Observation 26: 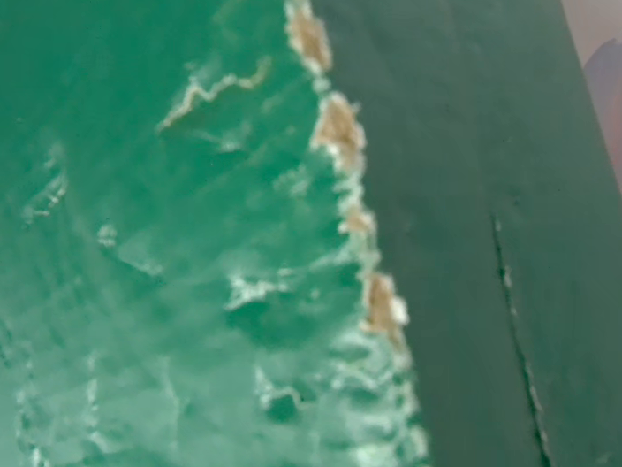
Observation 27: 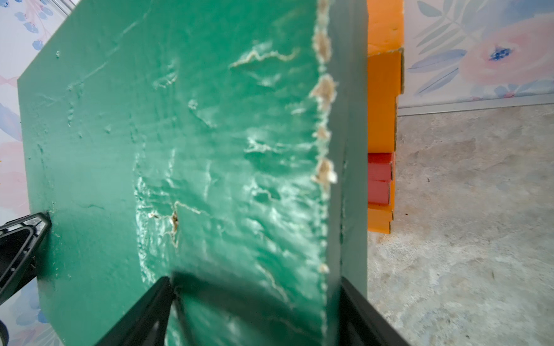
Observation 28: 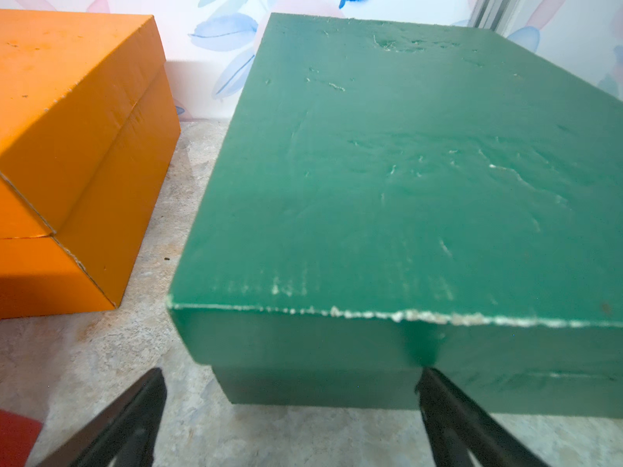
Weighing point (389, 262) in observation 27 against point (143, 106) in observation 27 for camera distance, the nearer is point (143, 106) in observation 27.
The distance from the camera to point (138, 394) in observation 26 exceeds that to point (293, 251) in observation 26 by 2.8 centimeters.
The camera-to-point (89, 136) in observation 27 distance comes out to 12.1 centimeters.
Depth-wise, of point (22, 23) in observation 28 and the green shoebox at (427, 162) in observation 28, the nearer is the green shoebox at (427, 162) in observation 28.
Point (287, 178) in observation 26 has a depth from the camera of 7.1 centimeters.
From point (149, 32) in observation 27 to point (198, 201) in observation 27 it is 6.6 centimeters.
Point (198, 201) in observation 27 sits 7.6 centimeters from the camera.
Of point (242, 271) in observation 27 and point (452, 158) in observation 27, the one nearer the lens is point (242, 271) in observation 27.
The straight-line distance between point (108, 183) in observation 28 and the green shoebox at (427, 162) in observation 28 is 19.9 centimeters.
